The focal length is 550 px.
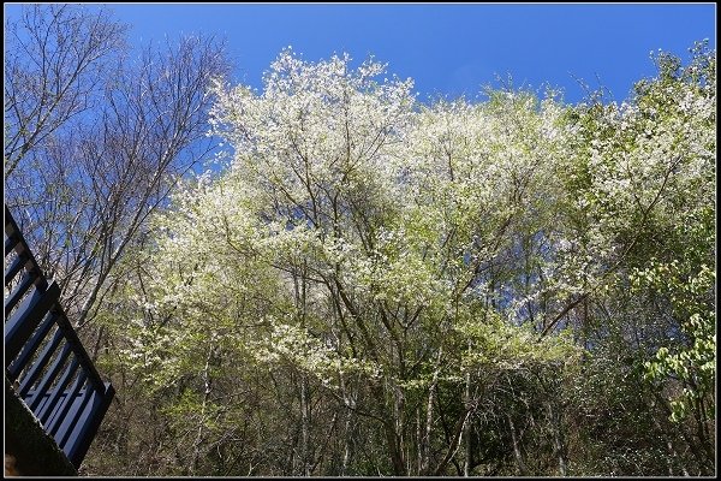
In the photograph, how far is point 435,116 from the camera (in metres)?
8.84

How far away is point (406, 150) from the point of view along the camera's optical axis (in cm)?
872

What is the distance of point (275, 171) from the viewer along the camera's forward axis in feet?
28.2

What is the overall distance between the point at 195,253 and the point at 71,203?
2.22 meters

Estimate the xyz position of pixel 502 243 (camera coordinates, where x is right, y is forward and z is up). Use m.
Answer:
(2.17, 8.34, -0.05)

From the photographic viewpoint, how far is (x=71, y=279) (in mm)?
8477

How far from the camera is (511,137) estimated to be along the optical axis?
26.6 feet

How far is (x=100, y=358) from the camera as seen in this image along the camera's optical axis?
32.0ft

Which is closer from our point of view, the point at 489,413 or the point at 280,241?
the point at 280,241

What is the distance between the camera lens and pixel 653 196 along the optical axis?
746cm

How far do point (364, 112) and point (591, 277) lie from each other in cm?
407

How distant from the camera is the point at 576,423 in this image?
9.20 meters

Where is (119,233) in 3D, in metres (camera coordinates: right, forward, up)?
(-4.21, 9.55, 0.12)

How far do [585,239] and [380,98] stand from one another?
3.88m

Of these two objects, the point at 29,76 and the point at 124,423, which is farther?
the point at 124,423

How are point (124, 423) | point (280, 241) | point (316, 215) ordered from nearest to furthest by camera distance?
point (280, 241) → point (316, 215) → point (124, 423)

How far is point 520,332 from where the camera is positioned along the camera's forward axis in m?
6.47

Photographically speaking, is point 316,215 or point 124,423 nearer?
point 316,215

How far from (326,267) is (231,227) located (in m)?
1.43

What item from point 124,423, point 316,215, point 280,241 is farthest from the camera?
point 124,423

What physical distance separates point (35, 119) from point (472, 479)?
821cm

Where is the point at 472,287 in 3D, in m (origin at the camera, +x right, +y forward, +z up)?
(1.62, 7.87, -0.68)

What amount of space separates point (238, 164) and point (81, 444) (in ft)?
19.1
